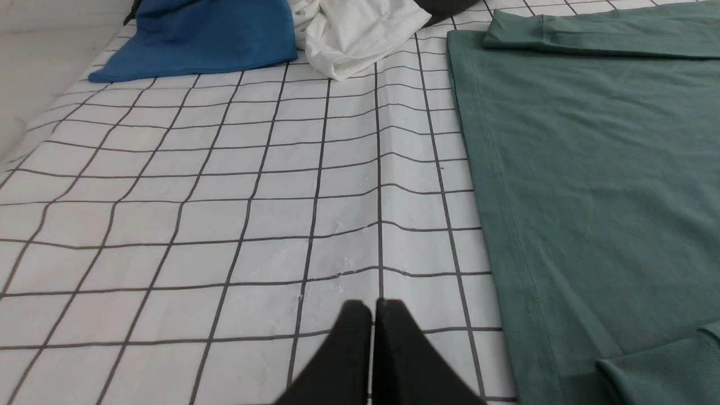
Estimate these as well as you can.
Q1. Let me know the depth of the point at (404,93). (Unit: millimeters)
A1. Roughly 475 millimeters

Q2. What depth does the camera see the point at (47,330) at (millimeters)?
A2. Roughly 289 millimeters

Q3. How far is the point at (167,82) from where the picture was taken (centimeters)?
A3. Roughly 53.9 centimeters

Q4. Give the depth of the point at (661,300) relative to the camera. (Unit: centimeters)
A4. Roughly 27.4 centimeters

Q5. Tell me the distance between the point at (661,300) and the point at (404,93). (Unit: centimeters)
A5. Roughly 28.2 centimeters

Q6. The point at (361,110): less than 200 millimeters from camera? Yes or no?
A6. No

